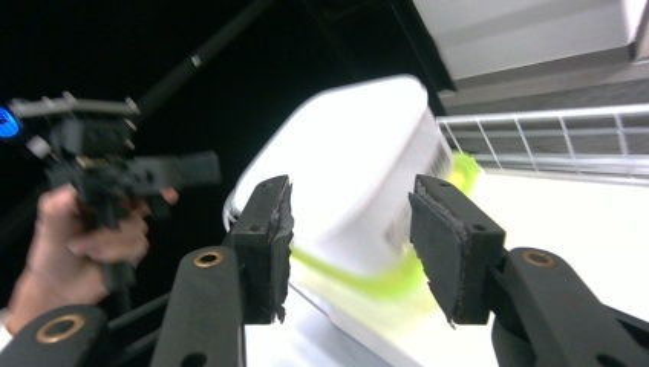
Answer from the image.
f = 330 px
- What is the depth value of the point at (81, 16) (m)? Answer in JSON.
- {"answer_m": 0.965}
- what depth is the point at (238, 17) at
Report lengths in m. Answer in JSON.
- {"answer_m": 1.182}
- Let me know the depth of the point at (101, 20). Report lengths in m. Answer in JSON.
- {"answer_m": 0.991}
- Seen from the camera, which is farther off, the point at (71, 344) or the point at (593, 202)? Answer in JSON.
- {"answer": "point at (593, 202)"}
- How far into the scene is the point at (213, 320), counting from the camera (m)? Answer in JSON.
- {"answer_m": 0.053}
- What depth would a depth sensor at the camera report for the point at (516, 66) (m)? Answer in JSON.
- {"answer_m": 1.555}
